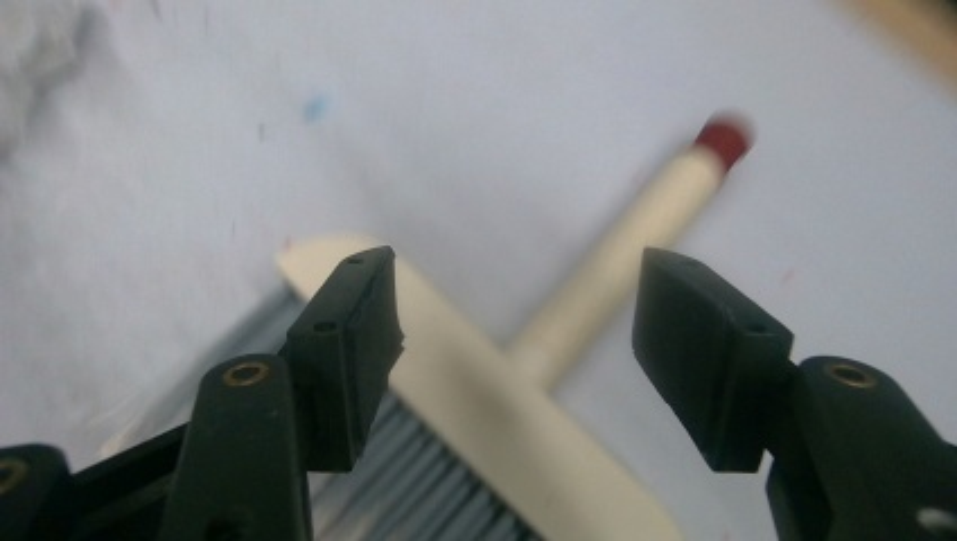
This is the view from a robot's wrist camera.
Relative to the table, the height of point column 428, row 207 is zero centimetres.
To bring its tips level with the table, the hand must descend seven centimetres.
